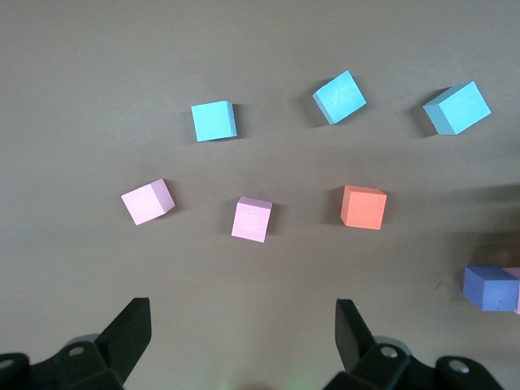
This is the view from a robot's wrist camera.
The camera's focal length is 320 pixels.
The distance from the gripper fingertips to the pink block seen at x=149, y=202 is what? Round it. 45 cm
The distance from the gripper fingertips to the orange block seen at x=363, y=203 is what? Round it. 42 cm
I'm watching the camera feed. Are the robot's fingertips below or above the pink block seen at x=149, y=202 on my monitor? below
